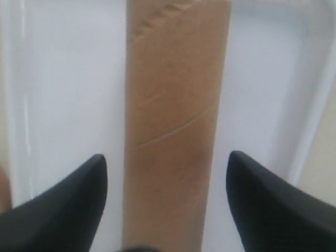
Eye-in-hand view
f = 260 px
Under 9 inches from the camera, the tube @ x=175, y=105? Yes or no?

yes

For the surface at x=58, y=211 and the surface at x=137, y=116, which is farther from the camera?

surface at x=137, y=116

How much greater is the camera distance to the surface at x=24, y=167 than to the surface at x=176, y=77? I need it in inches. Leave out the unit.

3.5

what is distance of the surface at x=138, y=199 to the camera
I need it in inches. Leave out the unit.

4.9

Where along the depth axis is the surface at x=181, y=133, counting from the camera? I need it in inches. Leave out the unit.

4.5

